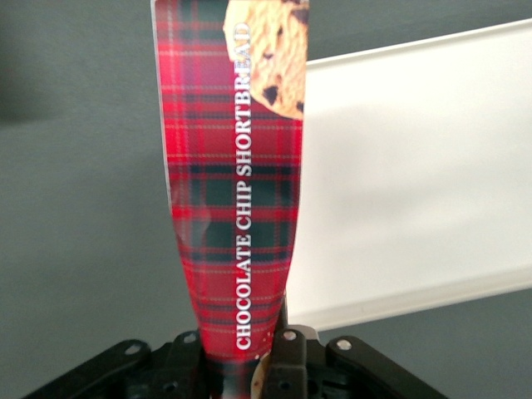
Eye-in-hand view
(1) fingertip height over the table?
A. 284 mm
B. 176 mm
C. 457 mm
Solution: B. 176 mm
